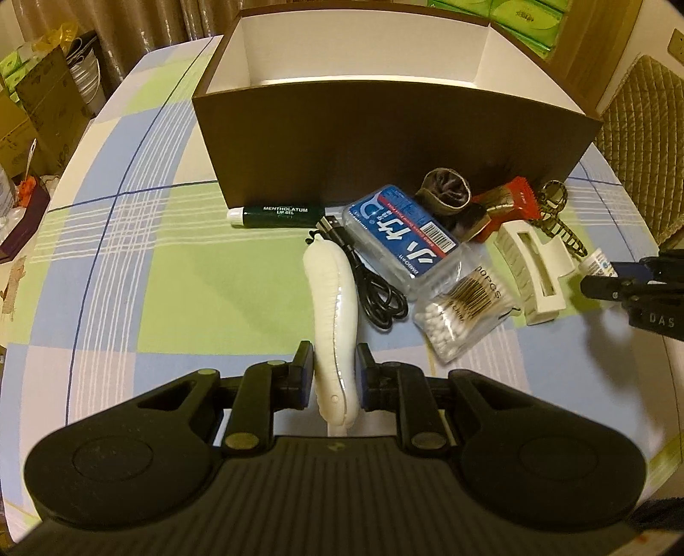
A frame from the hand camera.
Give me the range from the camera to the spot at pixel <459, 218>. [m] Digits only. Answer: 0.236
Give me the range from the camera to the spot at pixel <218, 328>. [m] Digits only. Answer: 0.224
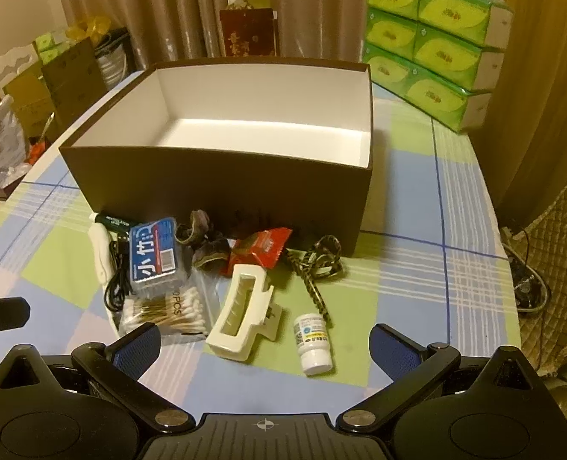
Give me the range from the camera to the spot at pixel <224, 304>. [m] Digits only. Answer: 0.266
Give me the range from the camera to the spot at pixel <488, 282>. [m] Digits only. Answer: 0.301
